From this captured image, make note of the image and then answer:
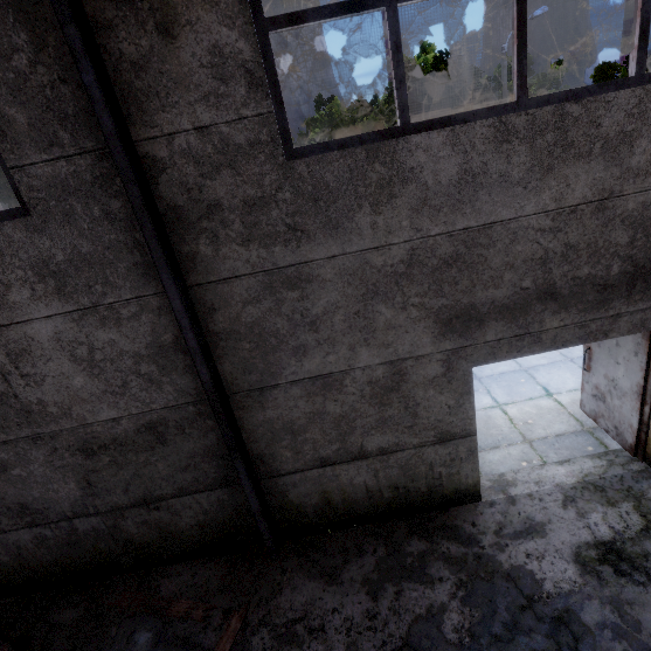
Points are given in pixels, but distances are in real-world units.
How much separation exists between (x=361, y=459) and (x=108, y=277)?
3.59 metres

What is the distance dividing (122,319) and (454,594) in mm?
4762

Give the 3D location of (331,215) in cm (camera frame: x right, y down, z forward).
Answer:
(6, -108, 363)

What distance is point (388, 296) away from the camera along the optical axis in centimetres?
398

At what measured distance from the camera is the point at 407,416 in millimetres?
4610

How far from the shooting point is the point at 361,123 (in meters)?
21.1

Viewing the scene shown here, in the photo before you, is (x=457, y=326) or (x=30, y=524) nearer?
(x=457, y=326)

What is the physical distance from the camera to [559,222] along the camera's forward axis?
12.2 ft

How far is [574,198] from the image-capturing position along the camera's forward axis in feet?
11.9

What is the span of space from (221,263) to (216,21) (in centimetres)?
200

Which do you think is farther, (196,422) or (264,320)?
(196,422)

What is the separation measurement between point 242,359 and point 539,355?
6970mm

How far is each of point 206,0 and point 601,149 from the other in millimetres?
3741

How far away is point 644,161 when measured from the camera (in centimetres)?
352

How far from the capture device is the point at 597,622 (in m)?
3.75

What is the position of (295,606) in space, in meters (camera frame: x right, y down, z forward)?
(-0.35, 3.35, 4.57)

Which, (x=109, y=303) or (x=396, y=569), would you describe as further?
(x=396, y=569)

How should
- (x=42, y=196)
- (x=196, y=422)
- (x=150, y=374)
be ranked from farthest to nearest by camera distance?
1. (x=196, y=422)
2. (x=150, y=374)
3. (x=42, y=196)

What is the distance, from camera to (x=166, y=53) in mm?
3076

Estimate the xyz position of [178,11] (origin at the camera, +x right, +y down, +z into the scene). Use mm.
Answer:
(-1167, -2508, 2967)

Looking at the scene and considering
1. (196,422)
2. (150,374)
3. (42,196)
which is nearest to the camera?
(42,196)

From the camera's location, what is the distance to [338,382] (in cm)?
438

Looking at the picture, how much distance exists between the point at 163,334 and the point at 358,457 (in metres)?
2.79
